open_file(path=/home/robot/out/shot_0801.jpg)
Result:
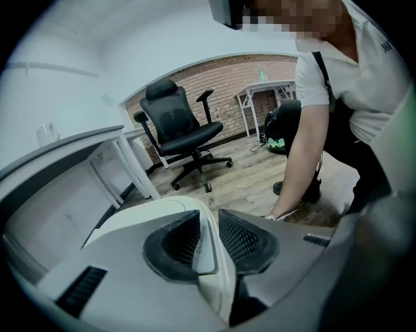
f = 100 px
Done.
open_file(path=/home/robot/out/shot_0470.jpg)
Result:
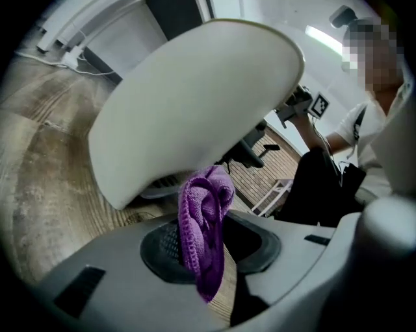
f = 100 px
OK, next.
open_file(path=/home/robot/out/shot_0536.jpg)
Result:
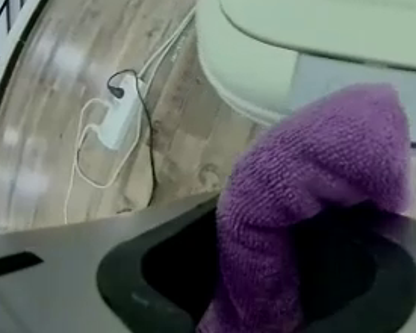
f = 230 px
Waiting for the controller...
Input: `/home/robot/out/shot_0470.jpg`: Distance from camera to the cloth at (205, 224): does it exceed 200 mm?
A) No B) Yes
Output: A
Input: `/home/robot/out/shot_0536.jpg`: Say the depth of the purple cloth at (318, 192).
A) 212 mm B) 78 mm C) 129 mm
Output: B
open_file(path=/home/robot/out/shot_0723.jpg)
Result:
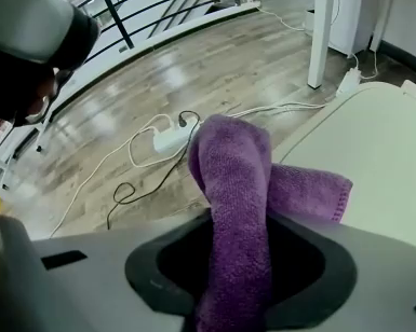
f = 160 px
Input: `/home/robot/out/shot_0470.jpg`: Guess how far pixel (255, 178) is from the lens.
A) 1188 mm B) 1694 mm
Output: B
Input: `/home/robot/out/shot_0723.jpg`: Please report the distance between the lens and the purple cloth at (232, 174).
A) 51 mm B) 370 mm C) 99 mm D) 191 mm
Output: C
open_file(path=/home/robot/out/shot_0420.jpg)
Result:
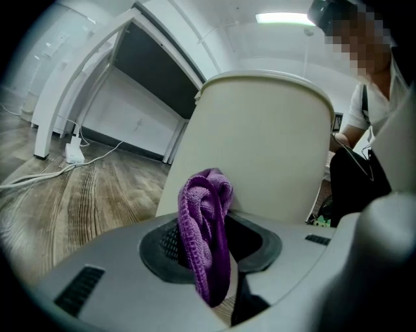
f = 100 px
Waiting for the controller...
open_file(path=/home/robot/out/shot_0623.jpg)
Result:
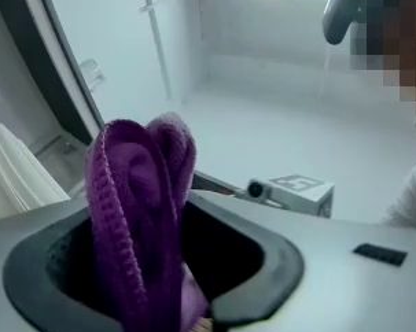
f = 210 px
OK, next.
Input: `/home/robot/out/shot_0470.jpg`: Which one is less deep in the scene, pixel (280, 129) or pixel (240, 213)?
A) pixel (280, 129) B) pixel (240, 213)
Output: B
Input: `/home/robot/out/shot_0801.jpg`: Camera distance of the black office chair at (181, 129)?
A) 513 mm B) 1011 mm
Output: B
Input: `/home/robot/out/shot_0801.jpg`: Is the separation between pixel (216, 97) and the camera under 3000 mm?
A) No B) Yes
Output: B
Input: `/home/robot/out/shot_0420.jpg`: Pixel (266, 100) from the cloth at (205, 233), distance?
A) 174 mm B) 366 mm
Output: A
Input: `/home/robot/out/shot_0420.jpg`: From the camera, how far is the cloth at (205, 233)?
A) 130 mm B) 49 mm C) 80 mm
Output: C
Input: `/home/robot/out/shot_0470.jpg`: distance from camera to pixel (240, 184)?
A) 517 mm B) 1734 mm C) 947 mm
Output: B
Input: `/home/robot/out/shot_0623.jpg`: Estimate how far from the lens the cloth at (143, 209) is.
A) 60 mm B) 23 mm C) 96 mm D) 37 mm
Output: C
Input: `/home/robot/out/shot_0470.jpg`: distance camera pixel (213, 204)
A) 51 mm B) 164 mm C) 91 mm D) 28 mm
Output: C
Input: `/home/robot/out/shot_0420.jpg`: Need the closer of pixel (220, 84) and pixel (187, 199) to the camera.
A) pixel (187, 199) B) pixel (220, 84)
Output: A
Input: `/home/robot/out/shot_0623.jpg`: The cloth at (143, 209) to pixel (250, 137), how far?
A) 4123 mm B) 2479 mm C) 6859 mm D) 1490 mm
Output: B
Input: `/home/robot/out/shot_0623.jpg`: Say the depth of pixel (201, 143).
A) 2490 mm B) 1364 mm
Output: A
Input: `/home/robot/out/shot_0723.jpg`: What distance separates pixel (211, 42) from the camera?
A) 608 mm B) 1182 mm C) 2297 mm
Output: B
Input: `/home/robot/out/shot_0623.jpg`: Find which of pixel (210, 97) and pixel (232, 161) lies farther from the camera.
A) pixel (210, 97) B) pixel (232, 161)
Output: A
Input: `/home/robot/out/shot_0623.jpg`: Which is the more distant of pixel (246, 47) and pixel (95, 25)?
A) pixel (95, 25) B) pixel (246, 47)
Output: B
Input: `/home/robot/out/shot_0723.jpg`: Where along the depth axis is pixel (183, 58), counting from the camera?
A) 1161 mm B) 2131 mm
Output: A
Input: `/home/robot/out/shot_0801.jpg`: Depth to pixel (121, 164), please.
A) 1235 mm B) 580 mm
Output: A
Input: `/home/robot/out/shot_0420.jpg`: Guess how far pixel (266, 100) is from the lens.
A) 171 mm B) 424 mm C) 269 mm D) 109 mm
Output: D
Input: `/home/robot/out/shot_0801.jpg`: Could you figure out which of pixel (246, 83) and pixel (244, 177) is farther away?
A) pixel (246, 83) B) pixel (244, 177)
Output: A
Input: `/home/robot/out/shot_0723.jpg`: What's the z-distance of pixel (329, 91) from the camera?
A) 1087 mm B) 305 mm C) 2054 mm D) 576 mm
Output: D
